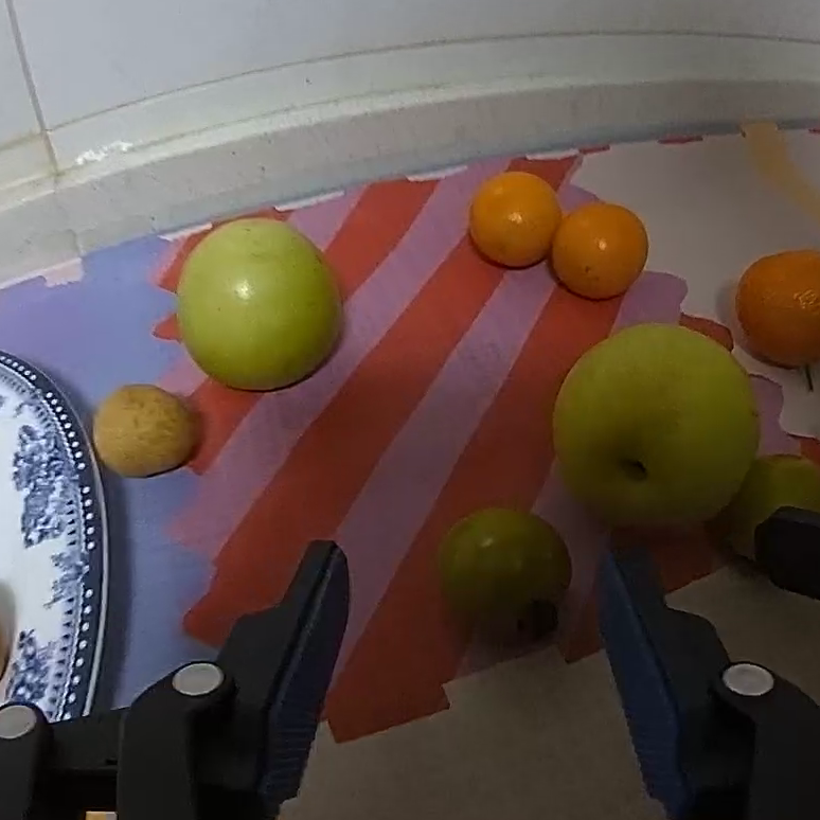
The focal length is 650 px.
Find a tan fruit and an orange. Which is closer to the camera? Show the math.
Tan fruit: at (146, 429), depth ~ 15.3 cm
Orange: at (599, 252), depth ~ 20.2 cm
Compare the depths: 15.3 < 20.2
Closer: tan fruit
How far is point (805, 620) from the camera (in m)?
0.138
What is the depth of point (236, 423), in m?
0.178
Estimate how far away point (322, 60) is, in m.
0.221
